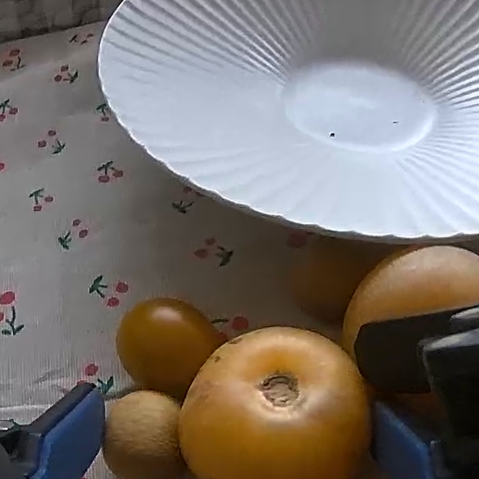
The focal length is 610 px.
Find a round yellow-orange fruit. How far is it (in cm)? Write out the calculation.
Location: (278, 409)
Edge pixels: (198, 374), (361, 465)
Apparent size = √((361 - 198)² + (465 - 374)²) = 187 px
True size ≈ 4.7 cm
Distance = focal length · true size / apparent size = 610 · 4.7 / 187 = 15.3 cm
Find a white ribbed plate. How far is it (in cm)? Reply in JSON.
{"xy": [364, 87], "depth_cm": 26.1}
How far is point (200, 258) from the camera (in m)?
0.212
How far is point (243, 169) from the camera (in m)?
0.198
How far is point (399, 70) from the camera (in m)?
0.266
